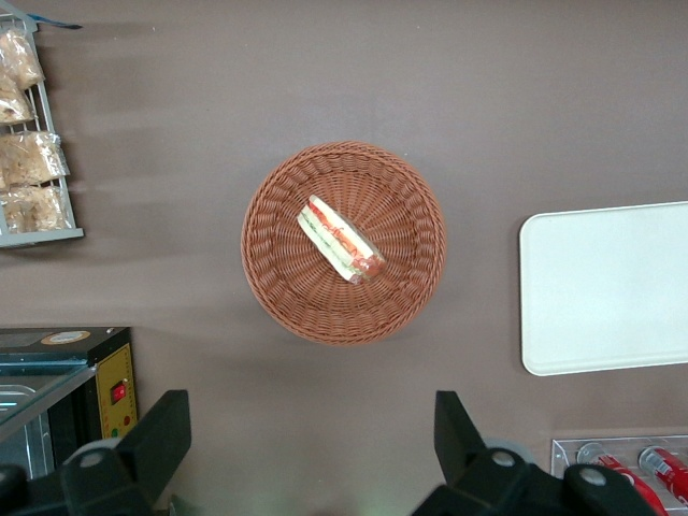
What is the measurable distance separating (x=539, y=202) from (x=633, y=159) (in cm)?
15.1

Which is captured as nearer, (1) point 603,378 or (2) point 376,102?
(2) point 376,102

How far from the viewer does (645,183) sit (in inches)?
24.18

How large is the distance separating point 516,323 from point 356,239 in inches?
11.58

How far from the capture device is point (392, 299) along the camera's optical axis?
0.606 meters

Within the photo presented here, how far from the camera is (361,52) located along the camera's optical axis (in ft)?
1.910

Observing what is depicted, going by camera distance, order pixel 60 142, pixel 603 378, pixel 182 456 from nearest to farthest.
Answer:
1. pixel 182 456
2. pixel 60 142
3. pixel 603 378

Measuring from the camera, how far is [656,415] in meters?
0.674

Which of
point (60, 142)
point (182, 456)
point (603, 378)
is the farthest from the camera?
point (603, 378)

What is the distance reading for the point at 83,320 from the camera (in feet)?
2.066

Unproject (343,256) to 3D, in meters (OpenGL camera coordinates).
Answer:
(-0.005, 0.010, -0.553)

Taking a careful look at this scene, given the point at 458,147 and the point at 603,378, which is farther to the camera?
the point at 603,378

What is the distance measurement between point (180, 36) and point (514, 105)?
18.88 inches

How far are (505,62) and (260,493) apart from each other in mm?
761

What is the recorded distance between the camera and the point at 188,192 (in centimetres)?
60.6

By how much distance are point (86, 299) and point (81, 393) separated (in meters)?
0.159

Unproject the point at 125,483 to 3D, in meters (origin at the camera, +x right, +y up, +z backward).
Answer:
(-0.048, -0.047, -0.089)

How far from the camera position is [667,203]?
0.616 metres

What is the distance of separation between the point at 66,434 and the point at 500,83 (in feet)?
2.448

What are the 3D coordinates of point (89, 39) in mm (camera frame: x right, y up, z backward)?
(-353, 308, -569)

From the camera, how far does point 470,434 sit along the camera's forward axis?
11.3 centimetres

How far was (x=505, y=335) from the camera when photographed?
0.648m

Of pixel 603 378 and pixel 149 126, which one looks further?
pixel 603 378
